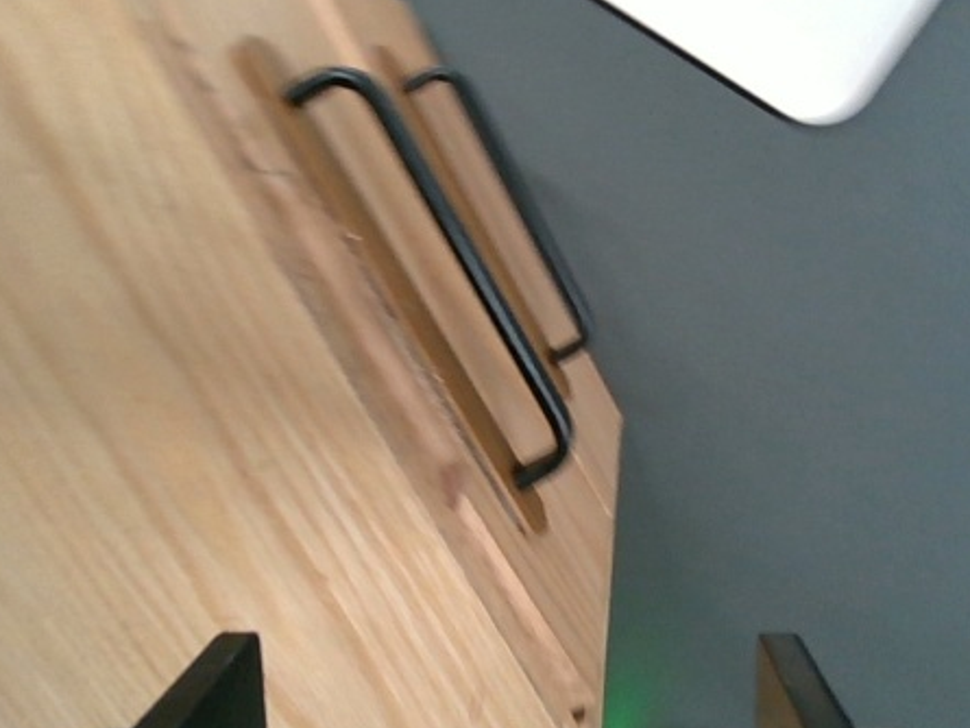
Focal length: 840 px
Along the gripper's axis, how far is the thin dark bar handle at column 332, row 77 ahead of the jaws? Still 145 mm.
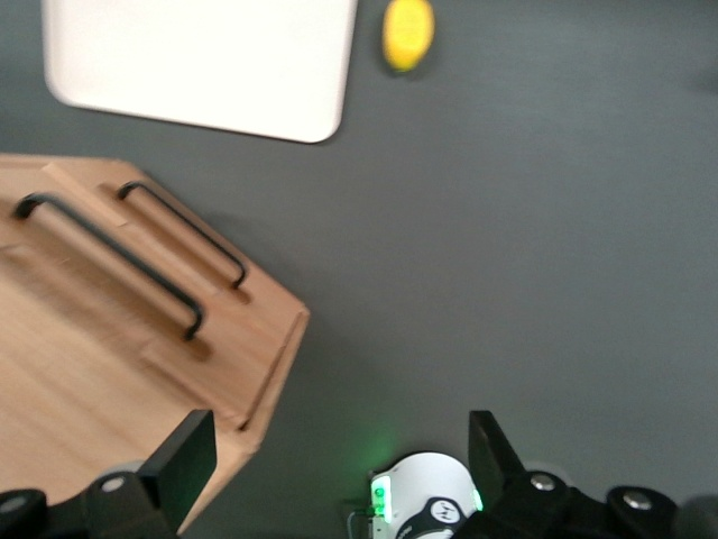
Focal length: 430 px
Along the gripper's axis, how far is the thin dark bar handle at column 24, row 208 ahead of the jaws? Still 189 mm.
